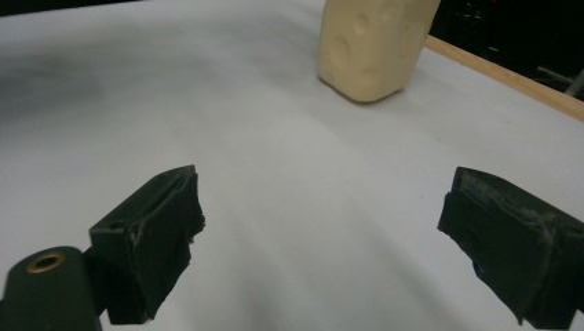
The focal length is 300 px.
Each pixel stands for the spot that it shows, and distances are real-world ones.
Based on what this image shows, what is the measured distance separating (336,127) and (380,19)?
0.315ft

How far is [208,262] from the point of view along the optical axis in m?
0.180

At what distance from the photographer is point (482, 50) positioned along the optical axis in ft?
5.466

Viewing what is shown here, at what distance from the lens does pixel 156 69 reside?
1.096 feet

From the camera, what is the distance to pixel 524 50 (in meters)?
1.465

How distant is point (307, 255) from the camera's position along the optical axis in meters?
0.187

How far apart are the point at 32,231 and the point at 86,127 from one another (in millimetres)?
105

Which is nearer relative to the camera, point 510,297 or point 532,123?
point 510,297

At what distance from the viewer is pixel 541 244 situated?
6.2cm

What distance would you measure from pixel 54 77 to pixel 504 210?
39.6cm

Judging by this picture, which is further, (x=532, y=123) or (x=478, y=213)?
(x=532, y=123)

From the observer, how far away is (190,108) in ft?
0.943

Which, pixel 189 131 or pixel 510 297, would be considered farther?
pixel 189 131

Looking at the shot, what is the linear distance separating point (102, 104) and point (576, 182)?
16.69 inches

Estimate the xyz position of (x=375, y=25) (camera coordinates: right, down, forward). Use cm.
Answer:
(6.9, -11.5, 24.6)

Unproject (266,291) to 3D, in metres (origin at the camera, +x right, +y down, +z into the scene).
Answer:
(-0.014, 0.072, 0.170)

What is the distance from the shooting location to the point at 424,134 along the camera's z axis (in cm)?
28.1

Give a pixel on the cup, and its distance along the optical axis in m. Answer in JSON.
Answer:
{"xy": [372, 42], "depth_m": 0.256}
